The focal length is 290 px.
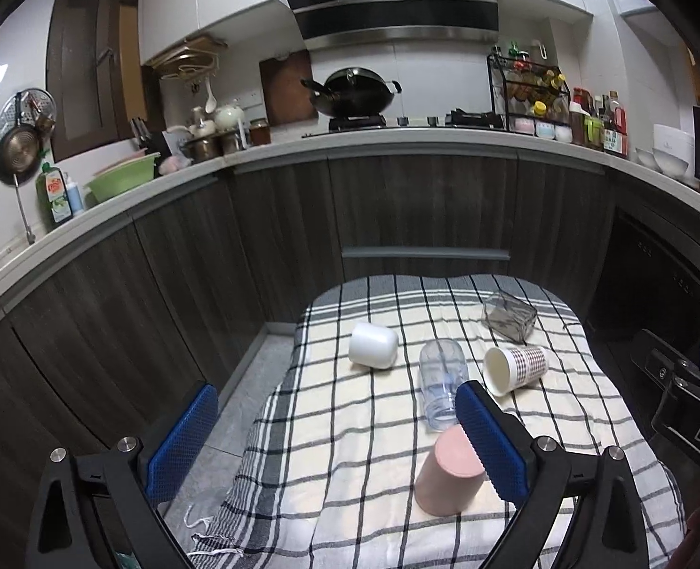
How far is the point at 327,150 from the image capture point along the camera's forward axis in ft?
2.669

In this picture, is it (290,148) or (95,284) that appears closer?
(95,284)

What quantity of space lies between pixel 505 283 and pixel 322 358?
451 millimetres

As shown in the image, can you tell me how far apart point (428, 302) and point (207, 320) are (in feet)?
2.218

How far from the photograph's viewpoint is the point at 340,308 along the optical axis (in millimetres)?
596

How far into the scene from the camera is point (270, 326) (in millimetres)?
1249

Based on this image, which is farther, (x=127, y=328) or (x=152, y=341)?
(x=152, y=341)

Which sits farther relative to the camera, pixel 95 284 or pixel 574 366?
pixel 95 284

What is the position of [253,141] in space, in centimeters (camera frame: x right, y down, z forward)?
(-45.4, -69.3, 121.9)

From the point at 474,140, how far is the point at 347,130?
1.367ft

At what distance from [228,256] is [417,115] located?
3.422 feet

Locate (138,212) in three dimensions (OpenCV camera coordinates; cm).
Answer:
(-51.4, -18.7, 55.6)

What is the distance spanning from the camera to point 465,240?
878mm

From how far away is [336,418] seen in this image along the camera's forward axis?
36.5 cm

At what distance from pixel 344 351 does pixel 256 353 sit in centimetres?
79.9

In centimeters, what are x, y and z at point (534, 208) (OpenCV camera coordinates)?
(58.7, -24.7, 76.3)

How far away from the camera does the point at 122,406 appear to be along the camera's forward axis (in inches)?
18.84

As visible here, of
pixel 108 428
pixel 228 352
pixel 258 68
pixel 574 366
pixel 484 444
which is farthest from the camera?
pixel 258 68

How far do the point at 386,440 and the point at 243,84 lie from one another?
1612 millimetres

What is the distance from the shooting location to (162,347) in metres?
0.640

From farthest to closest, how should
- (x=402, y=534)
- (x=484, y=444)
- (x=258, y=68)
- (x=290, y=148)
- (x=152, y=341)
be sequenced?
(x=258, y=68), (x=290, y=148), (x=152, y=341), (x=402, y=534), (x=484, y=444)

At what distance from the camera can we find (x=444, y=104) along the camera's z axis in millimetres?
1110

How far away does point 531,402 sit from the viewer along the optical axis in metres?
0.338
